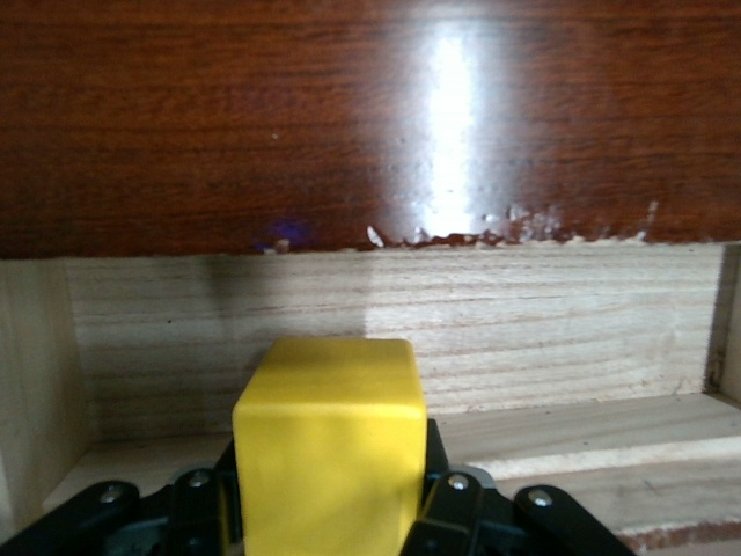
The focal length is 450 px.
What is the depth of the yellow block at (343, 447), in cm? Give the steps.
Actual size ≈ 5.0 cm
Opposite edges: (236, 447), (424, 447)
Apparent size = 424 - 236 = 188 px
Depth = focal length × actual size / apparent size = 450 × 5.0 / 188 = 12.0 cm
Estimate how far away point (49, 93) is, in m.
0.09
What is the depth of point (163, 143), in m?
0.10
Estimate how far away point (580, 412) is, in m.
0.21
